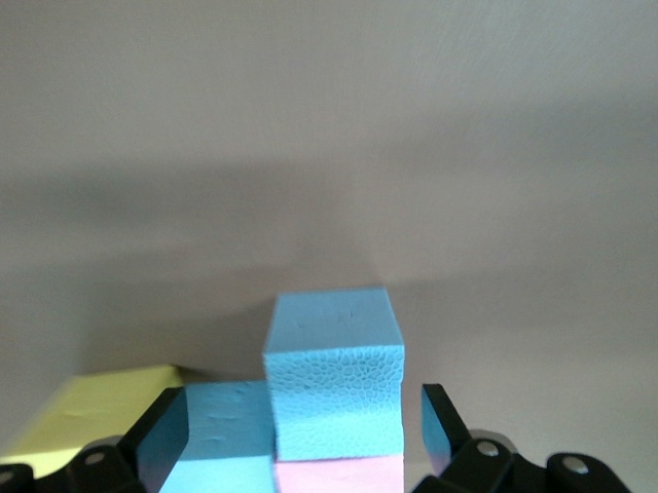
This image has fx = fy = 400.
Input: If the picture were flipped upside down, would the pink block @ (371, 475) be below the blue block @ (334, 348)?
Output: no
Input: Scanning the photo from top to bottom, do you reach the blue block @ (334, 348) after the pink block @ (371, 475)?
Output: no
